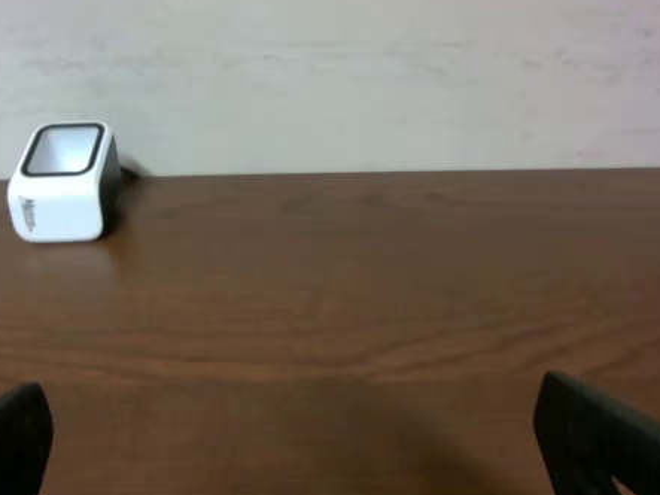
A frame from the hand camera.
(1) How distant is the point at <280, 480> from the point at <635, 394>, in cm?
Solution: Roughly 23.1 centimetres in a straight line.
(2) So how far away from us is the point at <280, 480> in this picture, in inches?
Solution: I'd say 10.2 inches.
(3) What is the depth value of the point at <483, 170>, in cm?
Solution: Close to 63.6 centimetres.
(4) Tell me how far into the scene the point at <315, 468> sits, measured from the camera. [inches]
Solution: Its depth is about 10.5 inches.
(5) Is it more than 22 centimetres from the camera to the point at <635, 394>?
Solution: yep
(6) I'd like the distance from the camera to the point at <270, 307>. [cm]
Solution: Close to 38.6 centimetres.
